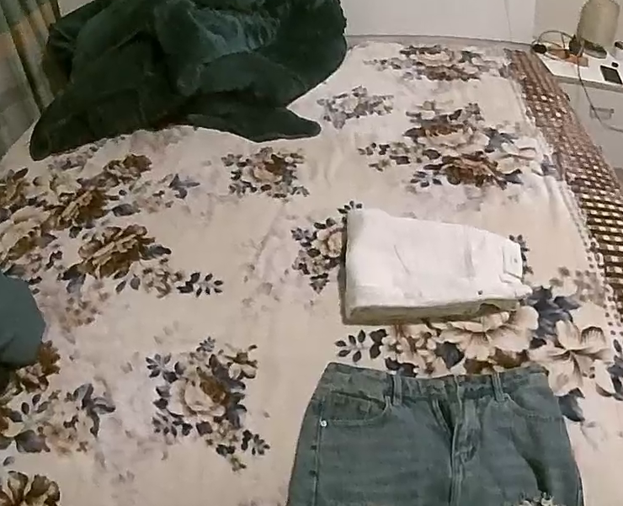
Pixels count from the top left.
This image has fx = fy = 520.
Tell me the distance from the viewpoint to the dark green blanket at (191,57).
1.38 m
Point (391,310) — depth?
0.88 m
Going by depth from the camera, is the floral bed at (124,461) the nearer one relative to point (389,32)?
yes
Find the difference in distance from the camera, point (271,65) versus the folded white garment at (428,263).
0.54 m
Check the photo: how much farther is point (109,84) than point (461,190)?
0.27 m
